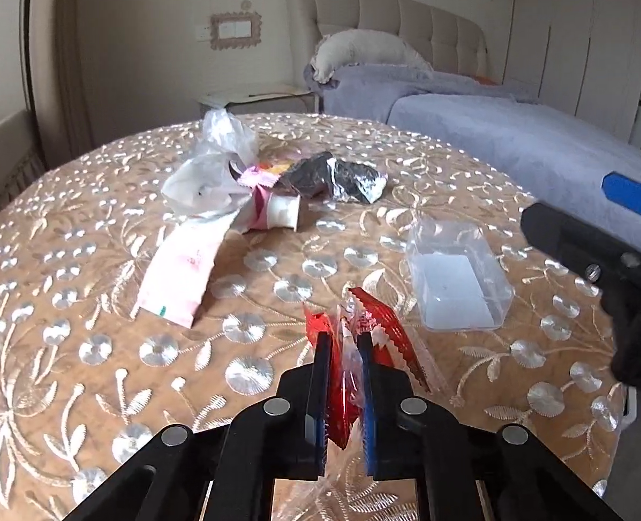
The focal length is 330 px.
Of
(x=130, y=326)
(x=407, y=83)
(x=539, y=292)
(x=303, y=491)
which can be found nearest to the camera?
(x=303, y=491)

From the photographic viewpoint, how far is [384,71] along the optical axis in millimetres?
1348

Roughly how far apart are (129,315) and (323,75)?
145.8 centimetres

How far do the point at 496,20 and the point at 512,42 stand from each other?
1.395ft

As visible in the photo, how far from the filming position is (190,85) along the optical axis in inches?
53.34

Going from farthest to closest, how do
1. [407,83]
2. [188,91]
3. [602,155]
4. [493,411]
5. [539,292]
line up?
[188,91]
[407,83]
[602,155]
[539,292]
[493,411]

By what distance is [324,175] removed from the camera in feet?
0.97

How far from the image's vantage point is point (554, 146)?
761 mm

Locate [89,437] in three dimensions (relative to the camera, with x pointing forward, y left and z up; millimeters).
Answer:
(121, 121, -89)

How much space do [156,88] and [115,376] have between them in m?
1.56

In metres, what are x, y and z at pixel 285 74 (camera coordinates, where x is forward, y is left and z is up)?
(1.596, 0.203, 1.018)

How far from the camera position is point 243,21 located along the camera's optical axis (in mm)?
1302

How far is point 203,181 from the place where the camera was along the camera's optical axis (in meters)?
0.26

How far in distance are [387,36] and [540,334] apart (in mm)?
1881

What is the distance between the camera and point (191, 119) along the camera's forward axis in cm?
145.9

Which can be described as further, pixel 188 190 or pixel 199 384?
pixel 188 190

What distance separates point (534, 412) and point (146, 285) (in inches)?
9.73

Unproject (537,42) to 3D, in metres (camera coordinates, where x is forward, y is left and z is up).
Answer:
(2.226, -2.126, 2.219)

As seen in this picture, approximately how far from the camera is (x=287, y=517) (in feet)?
0.34

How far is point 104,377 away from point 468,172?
0.44 m

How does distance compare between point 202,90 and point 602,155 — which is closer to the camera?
point 602,155

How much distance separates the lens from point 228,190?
267 millimetres

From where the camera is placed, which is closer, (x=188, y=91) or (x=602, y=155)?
(x=602, y=155)
